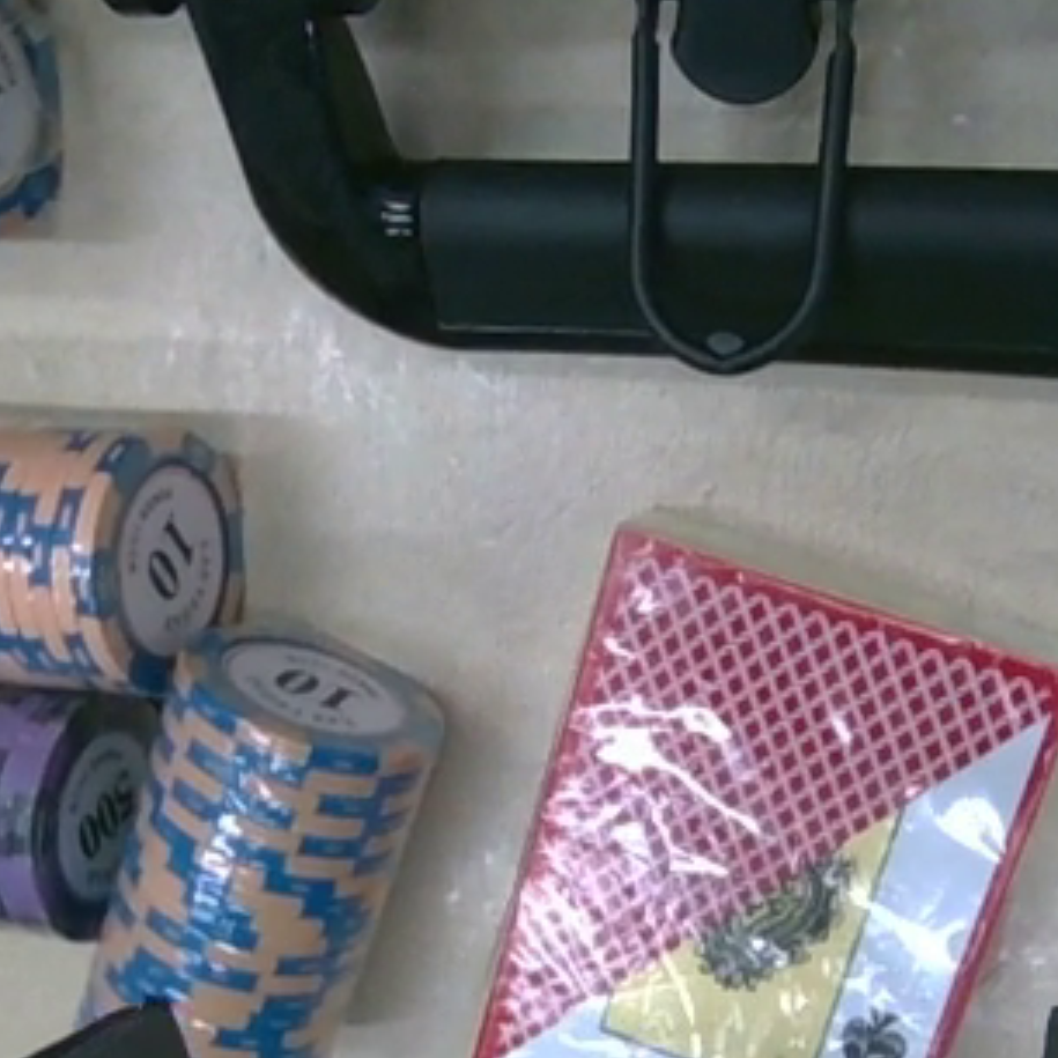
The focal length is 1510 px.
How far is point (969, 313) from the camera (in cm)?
18.7
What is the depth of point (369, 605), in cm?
23.7
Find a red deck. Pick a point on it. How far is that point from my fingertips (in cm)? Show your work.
Where the fingertips would meet: pixel (613, 1032), depth ≈ 14.6 cm
Red deck: pixel (771, 868), depth ≈ 20.9 cm
Ahead = object depth - fingertip depth = 20.9 - 14.6 = 6.3 cm
Right of the fingertips ≈ 2.1 cm
Down from the fingertips ≈ -0.7 cm
Total distance = √(ahead² + right² + down²) = √(6.3² + 2.1² + (-0.7)²) = 6.7 cm
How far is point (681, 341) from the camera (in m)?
0.19
